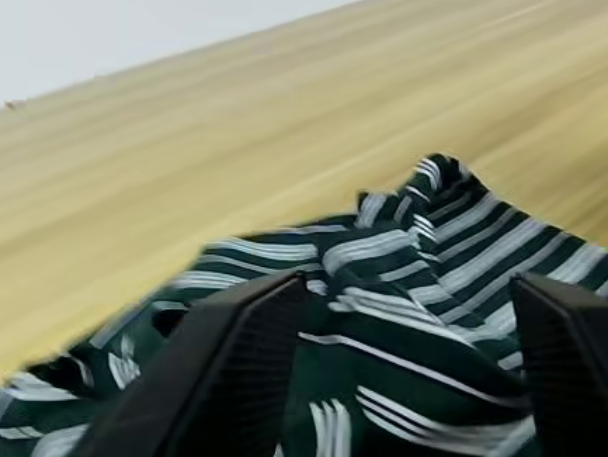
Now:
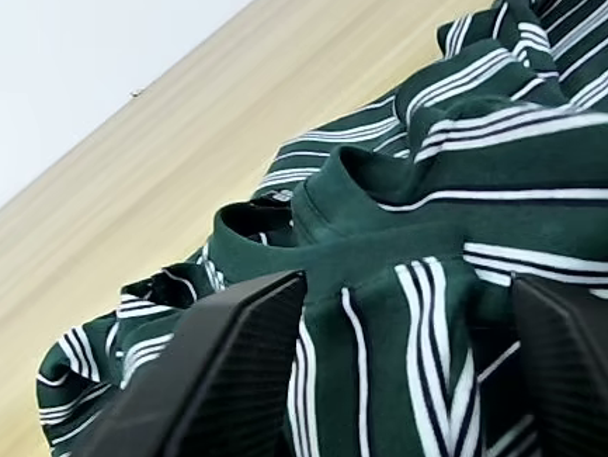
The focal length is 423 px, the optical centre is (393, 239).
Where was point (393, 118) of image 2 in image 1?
[315, 254]
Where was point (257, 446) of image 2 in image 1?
on the gripper
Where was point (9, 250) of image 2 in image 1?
out of view
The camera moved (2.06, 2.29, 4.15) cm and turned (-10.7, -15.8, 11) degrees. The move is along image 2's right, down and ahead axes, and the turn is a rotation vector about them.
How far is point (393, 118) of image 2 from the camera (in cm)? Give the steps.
Same point in image 1: (315, 254)
Lens distortion: small
Without the rotation = (315, 254) rotated by (10.7, 15.8, -11) degrees = (429, 178)
Shift in y = 178 - 118 = 60 px
Pixels from centre = 178 - 239 = -61 px
Depth = (focal length * move down - pixels from centre * move ahead) / shift = (423 * 2.29 - (-61) * 4.15) / 60 = (968.67 - (-253.15)) / 60 = 1221.82 / 60 = 20.4 cm
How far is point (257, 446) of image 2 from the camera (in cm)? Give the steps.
Same point in image 1: it moves with the camera, so can't triangulate
Depth ~ 7.3 cm
